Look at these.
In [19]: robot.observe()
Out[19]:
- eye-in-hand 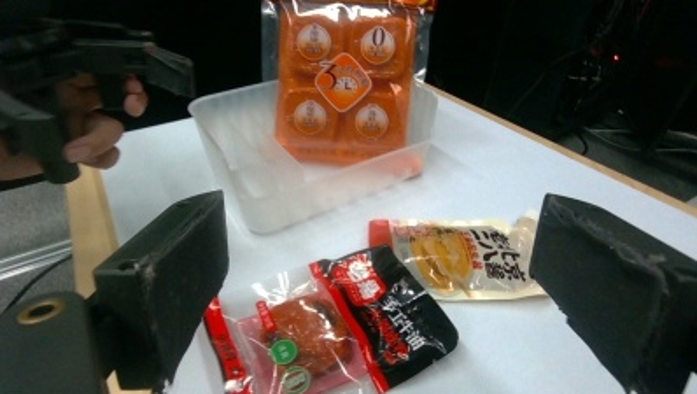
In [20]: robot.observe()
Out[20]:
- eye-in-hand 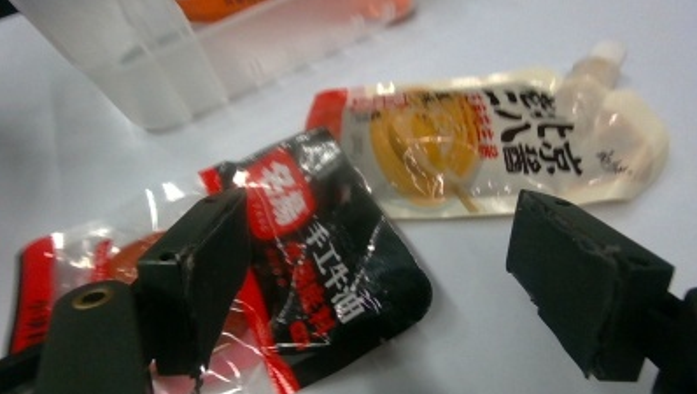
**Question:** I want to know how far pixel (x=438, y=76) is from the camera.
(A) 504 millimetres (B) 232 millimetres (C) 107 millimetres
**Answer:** B

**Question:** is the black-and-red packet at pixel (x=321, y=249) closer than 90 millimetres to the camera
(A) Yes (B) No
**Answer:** B

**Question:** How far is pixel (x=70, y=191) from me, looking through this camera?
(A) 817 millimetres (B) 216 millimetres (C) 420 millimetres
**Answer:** B

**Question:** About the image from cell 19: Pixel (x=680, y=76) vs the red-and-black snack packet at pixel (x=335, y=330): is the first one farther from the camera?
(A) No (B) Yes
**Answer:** B

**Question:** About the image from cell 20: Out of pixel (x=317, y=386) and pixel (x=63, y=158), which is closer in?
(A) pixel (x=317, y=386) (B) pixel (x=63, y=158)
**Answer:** A

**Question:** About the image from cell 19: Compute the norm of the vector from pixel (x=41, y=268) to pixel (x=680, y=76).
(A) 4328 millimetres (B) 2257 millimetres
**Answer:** B

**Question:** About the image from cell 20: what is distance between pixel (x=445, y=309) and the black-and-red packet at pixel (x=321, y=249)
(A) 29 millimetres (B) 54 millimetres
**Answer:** B

